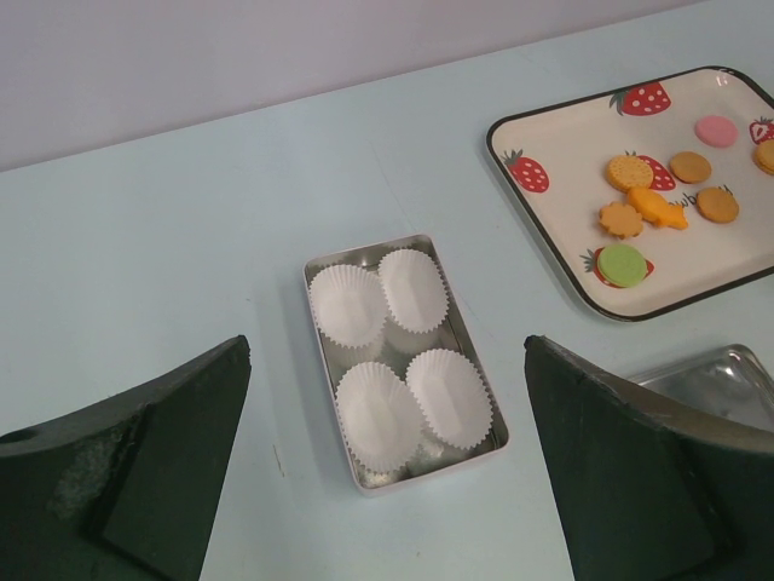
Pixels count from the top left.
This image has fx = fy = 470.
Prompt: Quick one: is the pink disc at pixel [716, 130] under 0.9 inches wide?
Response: No

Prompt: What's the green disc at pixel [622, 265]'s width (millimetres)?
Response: That'd be about 44 millimetres.

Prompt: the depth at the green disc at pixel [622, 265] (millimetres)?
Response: Approximately 443 millimetres.

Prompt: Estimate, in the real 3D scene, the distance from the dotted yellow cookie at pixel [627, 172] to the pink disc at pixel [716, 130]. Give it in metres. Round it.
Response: 0.14 metres

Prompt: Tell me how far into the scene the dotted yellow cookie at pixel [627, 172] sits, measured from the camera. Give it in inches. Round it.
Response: The dotted yellow cookie at pixel [627, 172] sits about 19 inches away.

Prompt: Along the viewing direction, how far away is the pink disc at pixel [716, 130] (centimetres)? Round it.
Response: It's about 54 centimetres away.

